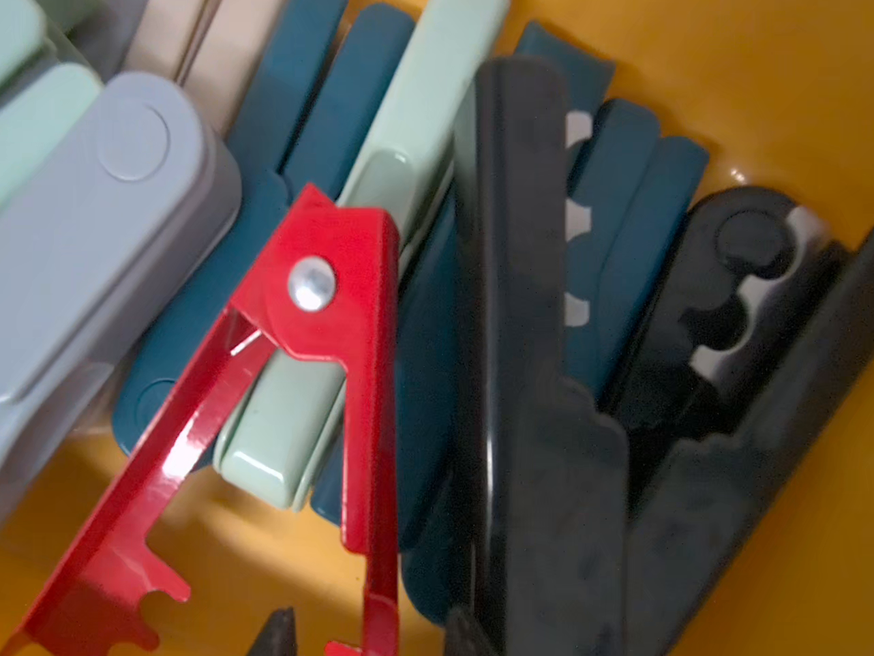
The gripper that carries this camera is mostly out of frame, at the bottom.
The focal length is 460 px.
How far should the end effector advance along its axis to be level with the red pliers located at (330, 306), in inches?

0.9 in forward.

